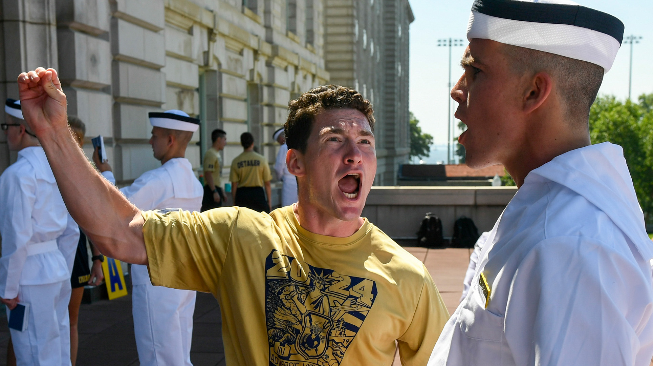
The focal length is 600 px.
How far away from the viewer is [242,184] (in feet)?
36.3

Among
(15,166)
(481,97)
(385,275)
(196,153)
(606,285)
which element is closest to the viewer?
(606,285)

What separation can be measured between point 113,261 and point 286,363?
6.41 meters

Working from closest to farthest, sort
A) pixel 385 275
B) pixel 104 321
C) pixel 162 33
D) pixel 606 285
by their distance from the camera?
pixel 606 285
pixel 385 275
pixel 104 321
pixel 162 33

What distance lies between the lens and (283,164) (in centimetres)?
1142

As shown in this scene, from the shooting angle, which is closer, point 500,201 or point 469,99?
point 469,99

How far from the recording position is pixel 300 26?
20797 millimetres

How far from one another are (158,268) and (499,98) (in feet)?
4.71

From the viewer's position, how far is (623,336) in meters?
1.10

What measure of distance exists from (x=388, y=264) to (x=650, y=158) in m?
54.3

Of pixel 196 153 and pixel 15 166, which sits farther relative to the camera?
pixel 196 153

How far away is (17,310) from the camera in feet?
14.4

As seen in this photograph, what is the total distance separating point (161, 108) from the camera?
10.4 m

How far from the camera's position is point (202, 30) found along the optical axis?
1258 cm

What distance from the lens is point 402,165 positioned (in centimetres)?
5500

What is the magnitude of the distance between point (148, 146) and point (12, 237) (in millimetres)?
5767

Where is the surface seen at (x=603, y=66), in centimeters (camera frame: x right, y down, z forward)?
(69, -29, 149)

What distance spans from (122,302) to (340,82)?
21.3 metres

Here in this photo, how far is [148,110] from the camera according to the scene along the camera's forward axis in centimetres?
988

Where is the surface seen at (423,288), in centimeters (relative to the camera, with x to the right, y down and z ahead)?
(39, 42, 238)

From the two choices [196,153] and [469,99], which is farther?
[196,153]

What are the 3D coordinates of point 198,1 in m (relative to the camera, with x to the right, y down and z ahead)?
(-2.68, -3.77, 12.42)

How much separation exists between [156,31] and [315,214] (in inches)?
336
